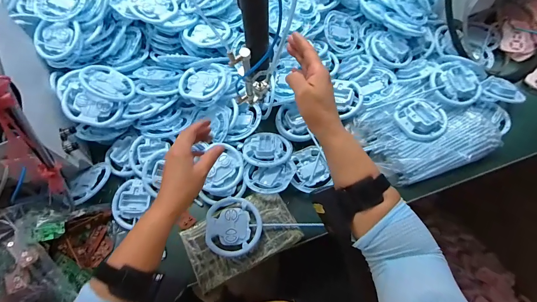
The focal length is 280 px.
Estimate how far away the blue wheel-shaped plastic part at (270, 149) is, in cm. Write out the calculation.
Opposite edges: (241, 149), (292, 149)
Actual span ≈ 10.7 cm
Span in the image = 292 - 241 = 51 px
Distance = focal length × actual span / span in the image = 280 × 10.7 / 51 = 58.7 cm
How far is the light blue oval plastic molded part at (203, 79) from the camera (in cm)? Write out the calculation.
Opposite edges: (178, 81), (226, 81)
Actual span ≈ 10.2 cm
Span in the image = 226 - 178 = 48 px
Distance = focal length × actual span / span in the image = 280 × 10.2 / 48 = 59.5 cm
